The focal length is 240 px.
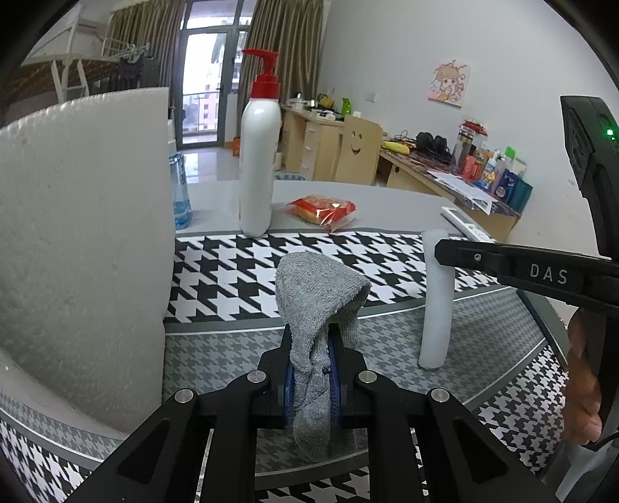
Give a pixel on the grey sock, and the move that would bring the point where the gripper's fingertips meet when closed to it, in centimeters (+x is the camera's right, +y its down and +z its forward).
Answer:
(317, 298), offset (0.3, -2.3, -3.6)

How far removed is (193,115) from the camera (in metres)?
2.70

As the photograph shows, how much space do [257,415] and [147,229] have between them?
0.385 ft

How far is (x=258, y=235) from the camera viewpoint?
0.25 meters

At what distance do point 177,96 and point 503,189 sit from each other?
150.46 inches

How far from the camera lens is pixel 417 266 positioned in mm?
261

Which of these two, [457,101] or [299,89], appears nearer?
[457,101]

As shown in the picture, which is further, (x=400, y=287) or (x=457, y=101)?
(x=457, y=101)

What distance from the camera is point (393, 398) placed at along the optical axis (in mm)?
63

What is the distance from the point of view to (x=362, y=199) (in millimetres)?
375

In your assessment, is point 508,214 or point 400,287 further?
point 508,214

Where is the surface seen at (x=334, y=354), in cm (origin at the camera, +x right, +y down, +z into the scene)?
(0.9, 3.4, 8.9)

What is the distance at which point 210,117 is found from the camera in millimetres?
2818

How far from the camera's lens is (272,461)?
10.0 centimetres

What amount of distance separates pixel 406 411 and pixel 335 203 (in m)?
0.26

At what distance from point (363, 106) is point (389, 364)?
2321 mm

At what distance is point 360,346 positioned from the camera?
0.558 feet

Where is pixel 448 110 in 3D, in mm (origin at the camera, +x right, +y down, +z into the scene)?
(801, -921, 983)
